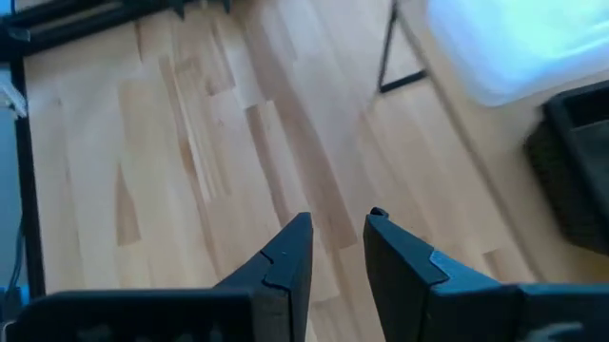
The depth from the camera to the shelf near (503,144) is 0.407 m.
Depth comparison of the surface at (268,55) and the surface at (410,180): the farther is the surface at (268,55).
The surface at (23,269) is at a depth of 0.402 m.
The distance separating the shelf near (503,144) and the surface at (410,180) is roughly 0.134 m.
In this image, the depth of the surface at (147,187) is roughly 0.423 m.
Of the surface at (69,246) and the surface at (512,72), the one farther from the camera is the surface at (69,246).
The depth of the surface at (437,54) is 0.447 m.
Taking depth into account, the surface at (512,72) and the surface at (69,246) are 0.530 m apart.
